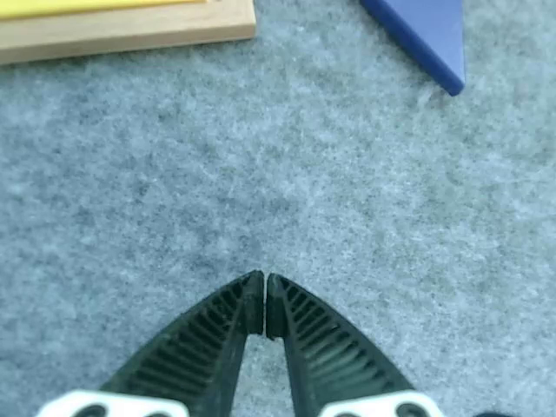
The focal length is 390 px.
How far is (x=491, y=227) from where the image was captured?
147 millimetres

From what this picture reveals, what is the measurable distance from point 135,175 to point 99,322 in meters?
0.048

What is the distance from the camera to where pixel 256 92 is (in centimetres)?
13.9

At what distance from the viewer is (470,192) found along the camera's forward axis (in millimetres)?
147

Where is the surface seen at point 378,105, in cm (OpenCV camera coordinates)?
(3.3, -3.8, 14.6)

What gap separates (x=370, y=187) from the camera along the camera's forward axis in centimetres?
14.2

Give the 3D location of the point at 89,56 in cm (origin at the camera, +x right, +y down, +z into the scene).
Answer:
(-6.7, -5.2, 13.3)

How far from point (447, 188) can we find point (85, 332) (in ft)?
0.437

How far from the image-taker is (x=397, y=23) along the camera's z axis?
14.4 cm

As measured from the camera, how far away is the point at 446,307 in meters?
0.141

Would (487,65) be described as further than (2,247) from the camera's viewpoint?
Yes

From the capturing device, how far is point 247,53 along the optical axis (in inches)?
5.50

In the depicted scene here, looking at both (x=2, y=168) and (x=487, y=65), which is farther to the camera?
(x=487, y=65)

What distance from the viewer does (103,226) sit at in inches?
5.03

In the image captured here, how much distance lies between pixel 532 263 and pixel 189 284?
125mm

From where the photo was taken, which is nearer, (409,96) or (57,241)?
(57,241)

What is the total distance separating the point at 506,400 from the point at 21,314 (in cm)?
16.6

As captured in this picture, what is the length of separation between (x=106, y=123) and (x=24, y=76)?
0.030 m

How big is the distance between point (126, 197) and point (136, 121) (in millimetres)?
26

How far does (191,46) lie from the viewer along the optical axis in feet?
0.453

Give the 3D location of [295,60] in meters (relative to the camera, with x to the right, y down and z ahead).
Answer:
(0.002, -0.054, 0.142)
